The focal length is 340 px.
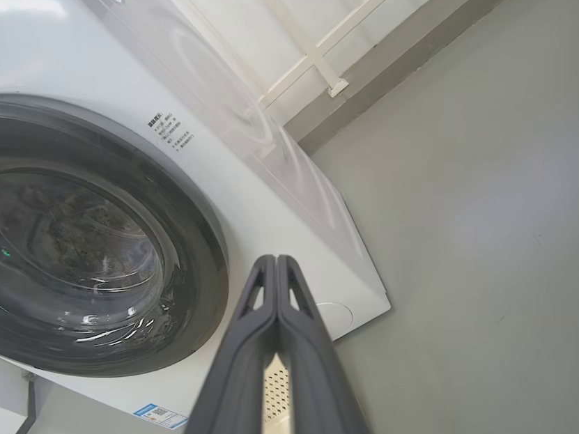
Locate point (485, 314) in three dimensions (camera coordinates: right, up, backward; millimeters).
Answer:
(268, -133, -486)

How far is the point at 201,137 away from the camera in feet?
1.223

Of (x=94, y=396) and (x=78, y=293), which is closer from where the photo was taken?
(x=78, y=293)

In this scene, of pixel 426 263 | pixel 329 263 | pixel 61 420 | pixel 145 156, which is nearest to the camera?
pixel 145 156

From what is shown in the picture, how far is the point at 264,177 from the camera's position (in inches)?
16.66

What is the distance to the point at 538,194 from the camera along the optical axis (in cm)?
54.6

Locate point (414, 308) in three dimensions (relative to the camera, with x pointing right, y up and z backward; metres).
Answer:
(0.199, -0.147, -0.563)

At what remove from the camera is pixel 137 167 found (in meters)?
0.344

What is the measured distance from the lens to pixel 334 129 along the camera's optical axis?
1.093 metres

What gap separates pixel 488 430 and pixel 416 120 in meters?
0.697

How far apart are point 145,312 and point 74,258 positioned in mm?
132

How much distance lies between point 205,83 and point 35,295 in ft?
1.372

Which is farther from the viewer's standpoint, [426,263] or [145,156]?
[426,263]

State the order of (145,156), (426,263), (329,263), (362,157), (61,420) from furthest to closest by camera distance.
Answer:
(61,420) > (362,157) > (426,263) > (329,263) > (145,156)

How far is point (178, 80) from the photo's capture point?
0.383 m

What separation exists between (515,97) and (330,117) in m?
0.477

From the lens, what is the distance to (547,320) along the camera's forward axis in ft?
1.424

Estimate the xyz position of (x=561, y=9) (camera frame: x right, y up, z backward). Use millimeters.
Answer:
(620, 472, -783)

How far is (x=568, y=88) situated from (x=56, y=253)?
905 millimetres

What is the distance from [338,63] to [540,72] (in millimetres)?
598

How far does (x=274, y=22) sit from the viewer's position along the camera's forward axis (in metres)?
1.000

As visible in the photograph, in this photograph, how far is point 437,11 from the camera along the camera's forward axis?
1031 mm

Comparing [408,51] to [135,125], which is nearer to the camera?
[135,125]
